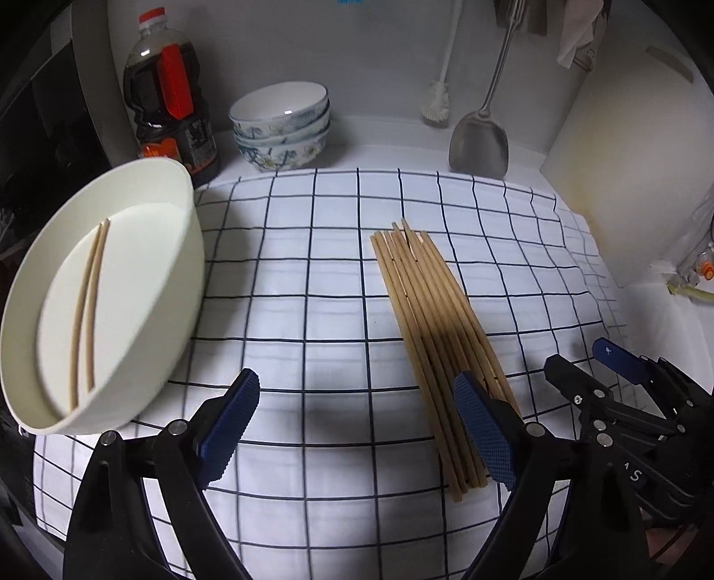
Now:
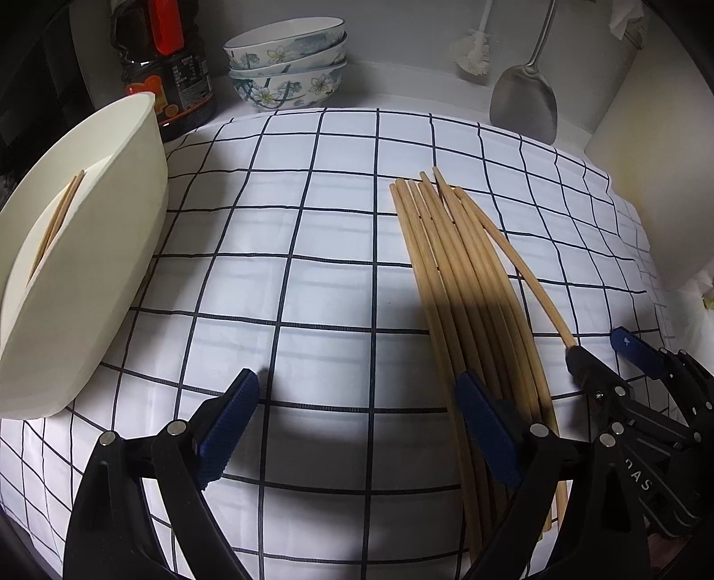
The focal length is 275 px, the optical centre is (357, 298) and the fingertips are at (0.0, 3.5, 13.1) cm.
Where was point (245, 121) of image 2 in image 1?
[252, 181]
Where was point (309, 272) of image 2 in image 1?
[321, 306]
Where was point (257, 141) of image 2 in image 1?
[267, 202]
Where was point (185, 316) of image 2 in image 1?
[236, 341]
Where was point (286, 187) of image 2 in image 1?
[295, 242]
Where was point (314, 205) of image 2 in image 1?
[318, 256]
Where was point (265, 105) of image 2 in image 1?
[267, 168]
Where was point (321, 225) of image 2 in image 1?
[324, 271]
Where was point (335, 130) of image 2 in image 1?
[326, 191]
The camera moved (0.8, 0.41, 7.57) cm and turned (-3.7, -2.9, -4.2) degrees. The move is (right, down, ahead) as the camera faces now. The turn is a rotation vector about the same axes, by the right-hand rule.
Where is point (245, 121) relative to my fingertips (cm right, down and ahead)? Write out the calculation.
Same point in image 1: (252, 181)
Lens distortion: too large to triangulate
Depth by eye ~ 19.5 cm
Right of the camera ~ -10.1 cm
Down from the camera ~ -16.0 cm
From the fingertips = (right, down, depth) - fingertips = (-10.1, -16.0, 19.5) - (0.0, 3.5, 13.1) = (-10.1, -19.5, 6.4) cm
Would closing now pinch that exact spot? no
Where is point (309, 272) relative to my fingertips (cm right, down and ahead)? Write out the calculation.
Same point in image 1: (321, 306)
Lens distortion: small
Without the rotation = (321, 306) rotated by (3.7, 2.9, 4.2) degrees = (335, 286)
Disparity in x = 335 - 309 = 26 px
Pixels from centre = 335 - 357 = -22 px
Depth = (focal length * move right - pixels from centre * move ahead) / disparity = (275 * 0.8 - (-22) * 7.57) / 26 = (220 - (-166.54)) / 26 = 386.54 / 26 = 14.9 cm
Right of the camera = (x - centre x) * depth / focal length = (309 - 357) * 14.9 / 275 = -2.6 cm
Down from the camera = (y - centre y) * depth / focal length = (272 - 298) * 14.9 / 275 = -1.4 cm
From the fingertips = (right, down, depth) - fingertips = (-2.6, -1.4, 14.9) - (0.0, 3.5, 13.1) = (-2.6, -4.9, 1.8) cm
Would closing now pinch that exact spot? no
